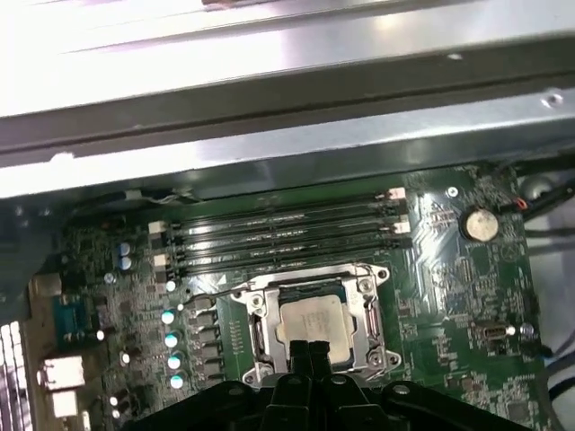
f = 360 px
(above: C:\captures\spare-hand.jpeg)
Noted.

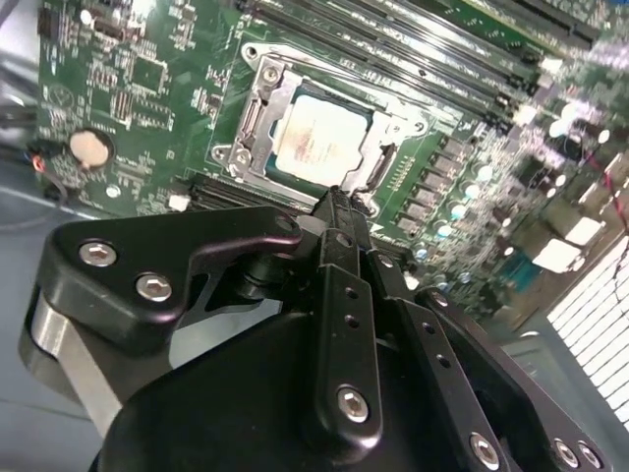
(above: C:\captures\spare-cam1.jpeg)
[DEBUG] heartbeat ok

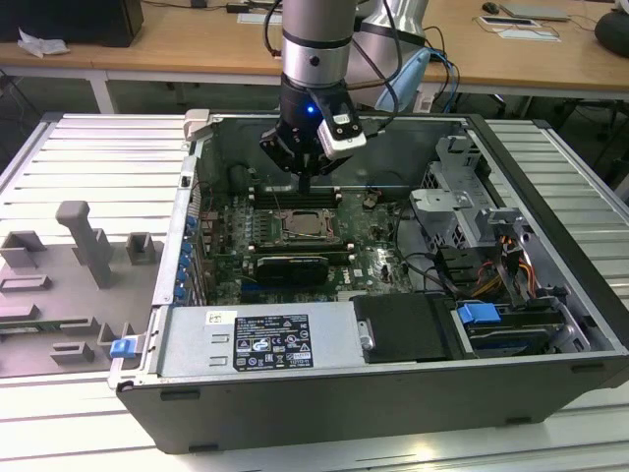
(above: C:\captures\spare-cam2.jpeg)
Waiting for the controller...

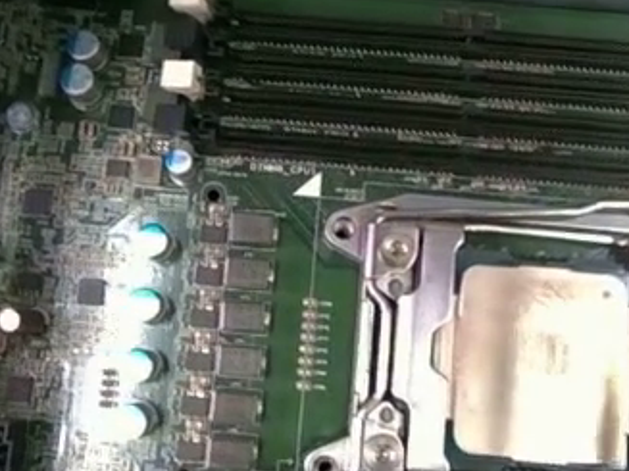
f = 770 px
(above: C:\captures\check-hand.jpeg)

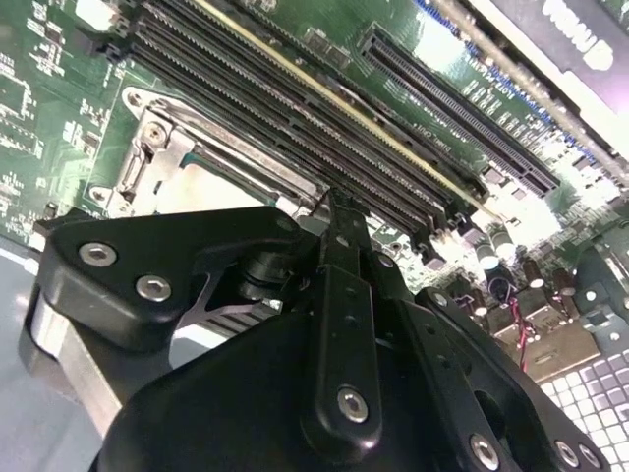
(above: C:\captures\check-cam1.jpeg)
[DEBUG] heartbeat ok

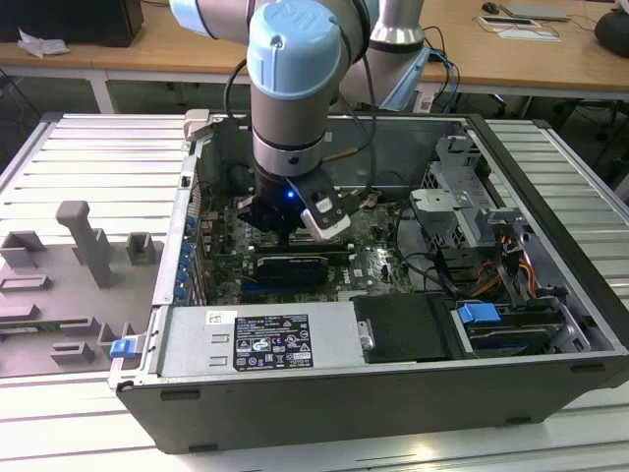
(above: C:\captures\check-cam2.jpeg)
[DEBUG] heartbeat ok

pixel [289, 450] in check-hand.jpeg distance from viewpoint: 0.176 m
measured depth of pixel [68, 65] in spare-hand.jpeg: 0.258 m
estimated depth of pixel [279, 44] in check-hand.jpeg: 0.191 m
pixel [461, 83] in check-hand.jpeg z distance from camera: 0.189 m
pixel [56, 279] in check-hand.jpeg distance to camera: 0.182 m
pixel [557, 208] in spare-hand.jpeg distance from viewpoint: 0.245 m
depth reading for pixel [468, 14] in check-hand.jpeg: 0.192 m
